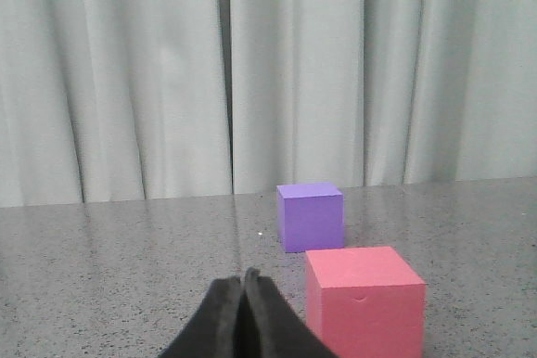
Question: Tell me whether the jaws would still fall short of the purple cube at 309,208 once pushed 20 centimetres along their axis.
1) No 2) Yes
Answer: 2

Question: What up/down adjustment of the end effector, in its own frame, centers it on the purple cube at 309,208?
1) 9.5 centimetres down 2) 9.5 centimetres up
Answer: 1

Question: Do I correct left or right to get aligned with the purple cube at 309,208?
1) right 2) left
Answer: 1

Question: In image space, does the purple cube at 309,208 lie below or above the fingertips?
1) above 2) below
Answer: 1

